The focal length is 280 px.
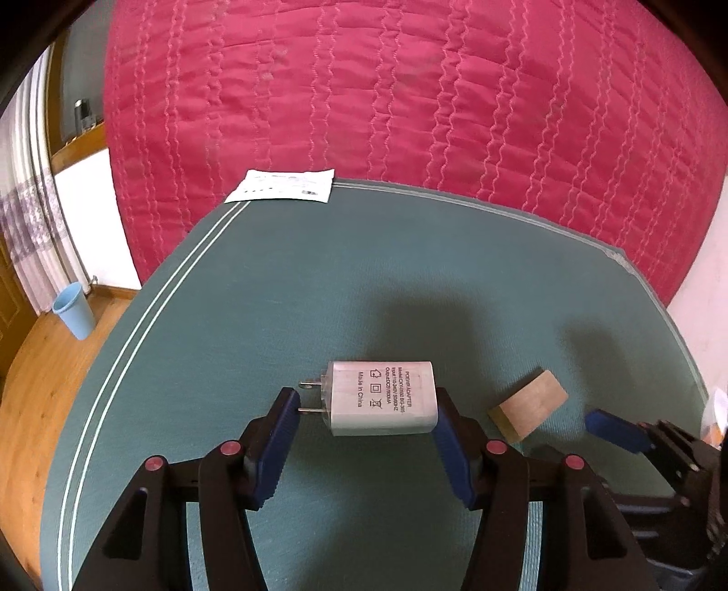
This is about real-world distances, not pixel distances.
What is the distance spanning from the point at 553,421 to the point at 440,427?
0.122 metres

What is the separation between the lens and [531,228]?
0.374m

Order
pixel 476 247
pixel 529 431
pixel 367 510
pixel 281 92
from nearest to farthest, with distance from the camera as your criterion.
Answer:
pixel 367 510 → pixel 529 431 → pixel 476 247 → pixel 281 92

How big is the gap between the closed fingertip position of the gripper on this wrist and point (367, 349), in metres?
0.062

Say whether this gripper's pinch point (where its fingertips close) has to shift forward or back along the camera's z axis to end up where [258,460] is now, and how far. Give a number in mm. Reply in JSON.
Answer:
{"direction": "back", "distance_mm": 58}

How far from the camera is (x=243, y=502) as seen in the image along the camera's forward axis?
2.46 inches

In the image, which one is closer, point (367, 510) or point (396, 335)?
point (367, 510)

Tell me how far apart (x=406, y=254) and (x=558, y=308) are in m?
0.174

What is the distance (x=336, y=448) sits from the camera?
142 mm

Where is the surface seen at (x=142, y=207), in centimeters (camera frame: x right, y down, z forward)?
(-53.0, -26.5, 46.7)

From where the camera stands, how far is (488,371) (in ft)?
0.613

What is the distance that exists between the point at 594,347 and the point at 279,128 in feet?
1.771

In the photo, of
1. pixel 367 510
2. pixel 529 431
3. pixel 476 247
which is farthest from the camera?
pixel 476 247

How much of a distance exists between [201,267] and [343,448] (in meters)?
0.213

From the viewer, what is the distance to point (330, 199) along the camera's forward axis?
0.351 metres

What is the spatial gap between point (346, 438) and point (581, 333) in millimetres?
249

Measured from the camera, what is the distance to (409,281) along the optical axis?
0.808 ft

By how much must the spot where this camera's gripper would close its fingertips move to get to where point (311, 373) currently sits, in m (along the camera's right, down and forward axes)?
(-0.034, 0.000, 0.043)

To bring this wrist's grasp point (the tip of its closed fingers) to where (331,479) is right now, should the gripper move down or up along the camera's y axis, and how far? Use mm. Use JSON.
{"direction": "down", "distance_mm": 49}

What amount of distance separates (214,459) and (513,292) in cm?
27.6

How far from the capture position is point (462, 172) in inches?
16.47

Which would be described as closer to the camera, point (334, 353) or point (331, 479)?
point (331, 479)

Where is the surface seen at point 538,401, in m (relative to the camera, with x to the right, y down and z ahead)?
(0.113, 0.053, 0.154)

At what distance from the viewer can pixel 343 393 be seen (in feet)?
0.359

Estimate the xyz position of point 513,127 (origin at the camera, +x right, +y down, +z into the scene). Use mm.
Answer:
(253, -331, 348)

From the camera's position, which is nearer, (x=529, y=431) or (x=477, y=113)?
(x=529, y=431)

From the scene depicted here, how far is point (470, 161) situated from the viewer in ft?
1.324
